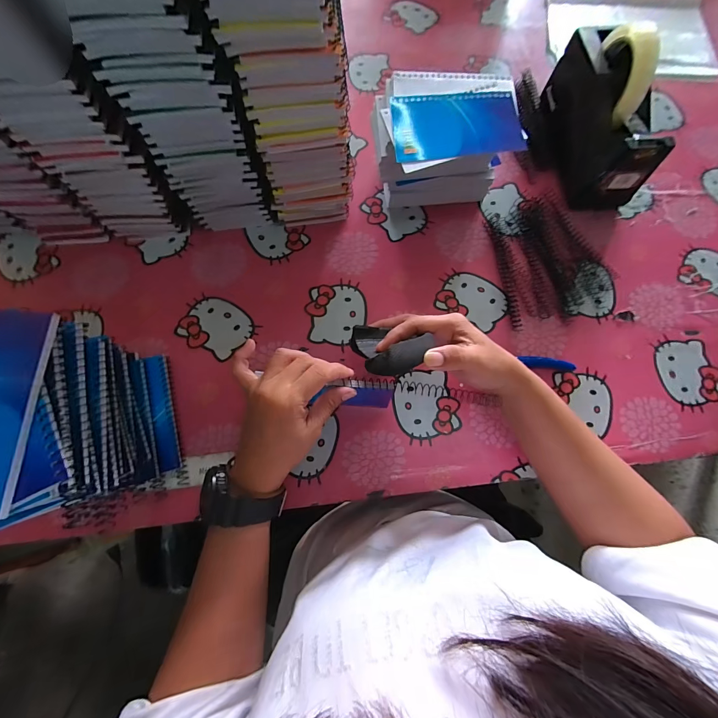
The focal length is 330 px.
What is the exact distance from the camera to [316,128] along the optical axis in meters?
0.321

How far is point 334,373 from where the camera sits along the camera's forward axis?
285 mm

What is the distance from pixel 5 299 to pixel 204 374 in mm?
259

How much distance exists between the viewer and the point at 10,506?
0.659 feet

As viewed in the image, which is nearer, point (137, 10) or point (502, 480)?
point (137, 10)

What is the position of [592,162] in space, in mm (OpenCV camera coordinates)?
(302, -254, 422)

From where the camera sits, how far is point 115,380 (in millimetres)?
309

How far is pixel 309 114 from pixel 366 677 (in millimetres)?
423

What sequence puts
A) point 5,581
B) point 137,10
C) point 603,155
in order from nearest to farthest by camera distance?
1. point 137,10
2. point 603,155
3. point 5,581

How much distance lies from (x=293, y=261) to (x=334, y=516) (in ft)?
1.085

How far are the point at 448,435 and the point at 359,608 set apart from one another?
0.685 ft

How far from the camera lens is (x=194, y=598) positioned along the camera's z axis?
272 millimetres

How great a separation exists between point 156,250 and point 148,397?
19.6cm

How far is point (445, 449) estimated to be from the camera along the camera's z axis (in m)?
0.368

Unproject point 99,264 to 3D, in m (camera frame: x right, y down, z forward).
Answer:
(-0.333, -0.121, 0.419)

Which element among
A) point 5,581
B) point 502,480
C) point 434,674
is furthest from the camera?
point 5,581

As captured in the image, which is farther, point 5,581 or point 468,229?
point 5,581

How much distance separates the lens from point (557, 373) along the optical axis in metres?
0.390

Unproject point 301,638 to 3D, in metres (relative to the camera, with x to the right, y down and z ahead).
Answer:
(-0.035, 0.168, 0.197)

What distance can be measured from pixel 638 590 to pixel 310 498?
28.2cm

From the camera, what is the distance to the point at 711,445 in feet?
1.216

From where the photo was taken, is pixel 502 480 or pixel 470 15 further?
pixel 470 15

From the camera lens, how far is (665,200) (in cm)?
45.2
